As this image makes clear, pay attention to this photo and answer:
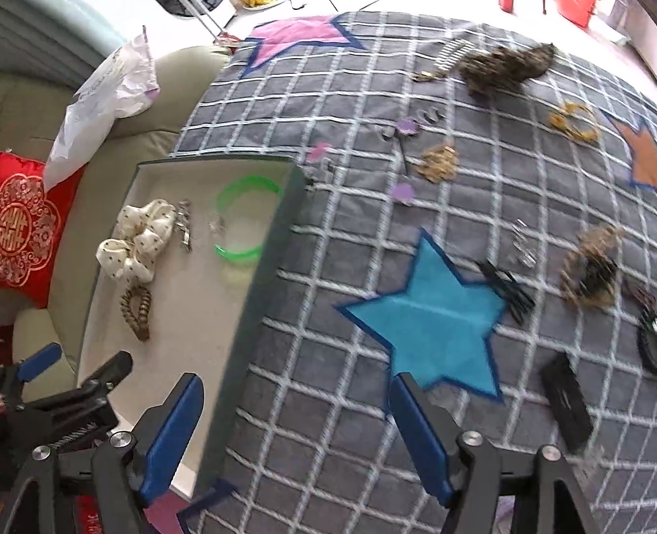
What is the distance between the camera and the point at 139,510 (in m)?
0.042

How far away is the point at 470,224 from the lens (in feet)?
0.697

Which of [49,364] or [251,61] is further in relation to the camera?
[251,61]

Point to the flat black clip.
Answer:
(567, 402)

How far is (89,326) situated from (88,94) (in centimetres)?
68.4

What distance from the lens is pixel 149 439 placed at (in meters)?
0.065

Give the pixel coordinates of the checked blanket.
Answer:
(352, 279)

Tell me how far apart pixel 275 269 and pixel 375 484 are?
0.600ft

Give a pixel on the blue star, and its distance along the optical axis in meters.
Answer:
[431,328], 0.201 meters

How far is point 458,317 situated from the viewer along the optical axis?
0.649 ft

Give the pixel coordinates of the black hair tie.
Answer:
[653, 338]

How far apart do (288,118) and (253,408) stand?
0.275 meters

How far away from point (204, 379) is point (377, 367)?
0.483 ft

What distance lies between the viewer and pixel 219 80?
0.343m

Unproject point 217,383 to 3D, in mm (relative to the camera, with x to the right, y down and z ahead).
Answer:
(-92, 96, 228)

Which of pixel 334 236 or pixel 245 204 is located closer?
pixel 334 236

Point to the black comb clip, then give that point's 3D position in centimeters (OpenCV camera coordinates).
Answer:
(508,289), at (13.1, 1.3, 19.2)

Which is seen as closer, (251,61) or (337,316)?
(337,316)

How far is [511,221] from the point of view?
20.4 centimetres

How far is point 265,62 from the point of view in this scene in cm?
33.1

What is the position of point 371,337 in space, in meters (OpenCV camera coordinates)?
(0.031, 0.049, 0.210)

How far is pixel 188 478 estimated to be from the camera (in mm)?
201
